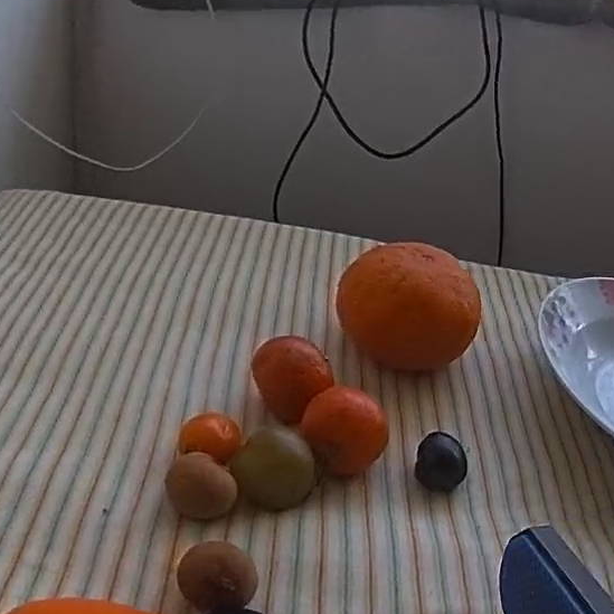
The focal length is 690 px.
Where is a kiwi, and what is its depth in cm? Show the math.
Pixel: (198, 485)
Endpoints: (170, 466), (228, 510)
Span in the image = √((228 − 170)² + (510 − 466)²) = 73 px
Real span ≈ 2.7 cm
Depth = focal length × real span / span in the image = 690 × 2.7 / 73 = 25.5 cm
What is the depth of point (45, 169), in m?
0.577
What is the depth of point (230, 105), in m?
0.588
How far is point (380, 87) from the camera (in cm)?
55.4
